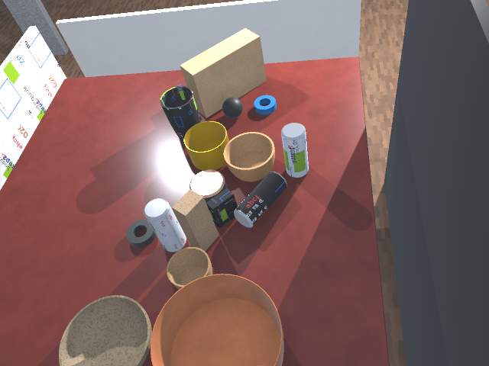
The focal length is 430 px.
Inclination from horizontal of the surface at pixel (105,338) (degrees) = 1
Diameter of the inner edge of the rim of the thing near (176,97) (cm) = 7.9
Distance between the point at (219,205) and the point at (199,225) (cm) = 7.0
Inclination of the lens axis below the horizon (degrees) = 50
